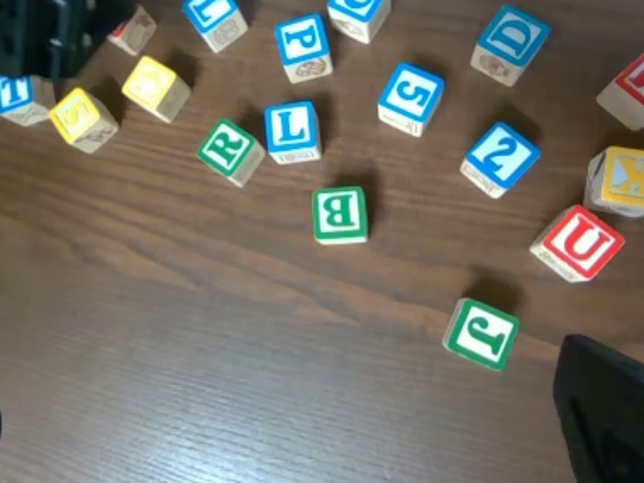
Prompt: The cube @ 517,33 width? A rough figure will do. Say it as you would aloud.
Response: Thirty millimetres

Prompt: Find the depth of the cube @ 517,33. A rough figure will do. Say it as you would aloud.
Response: Three hundred seventeen millimetres

